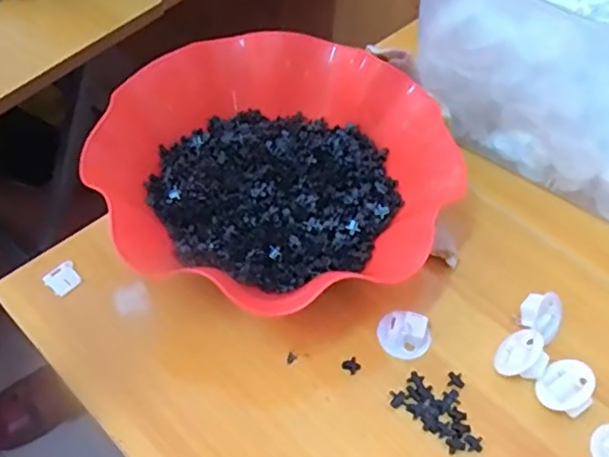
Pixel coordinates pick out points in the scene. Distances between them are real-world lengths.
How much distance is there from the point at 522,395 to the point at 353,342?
0.10 metres

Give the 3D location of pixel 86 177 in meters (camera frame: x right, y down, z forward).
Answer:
(-0.127, -0.029, 0.354)

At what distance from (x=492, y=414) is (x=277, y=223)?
17.3cm

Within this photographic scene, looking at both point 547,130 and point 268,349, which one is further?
point 547,130

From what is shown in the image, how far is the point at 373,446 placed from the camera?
33.9 cm

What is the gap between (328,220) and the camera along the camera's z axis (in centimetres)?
39.9

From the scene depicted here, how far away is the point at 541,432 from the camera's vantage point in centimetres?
34.5

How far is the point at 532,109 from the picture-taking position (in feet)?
1.36

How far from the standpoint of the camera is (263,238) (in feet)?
1.27

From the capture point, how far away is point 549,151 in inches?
16.59

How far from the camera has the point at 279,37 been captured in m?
0.43

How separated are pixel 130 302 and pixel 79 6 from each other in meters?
0.34

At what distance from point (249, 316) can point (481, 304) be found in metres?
0.15

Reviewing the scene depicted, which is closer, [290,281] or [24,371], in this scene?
[290,281]

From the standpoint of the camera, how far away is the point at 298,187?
0.41 metres

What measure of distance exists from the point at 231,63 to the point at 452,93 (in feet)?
0.53

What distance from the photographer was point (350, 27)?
83.7cm

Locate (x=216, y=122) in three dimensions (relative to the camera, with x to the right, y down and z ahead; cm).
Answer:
(-6.1, -7.4, 42.4)

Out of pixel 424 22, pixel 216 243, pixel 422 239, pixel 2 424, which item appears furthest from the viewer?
pixel 2 424

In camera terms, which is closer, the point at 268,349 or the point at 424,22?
the point at 268,349

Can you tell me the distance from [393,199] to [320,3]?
0.49 m

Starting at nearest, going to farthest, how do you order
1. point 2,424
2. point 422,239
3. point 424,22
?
point 422,239 < point 424,22 < point 2,424

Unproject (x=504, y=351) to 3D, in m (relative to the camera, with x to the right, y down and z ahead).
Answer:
(0.120, 0.074, 0.367)
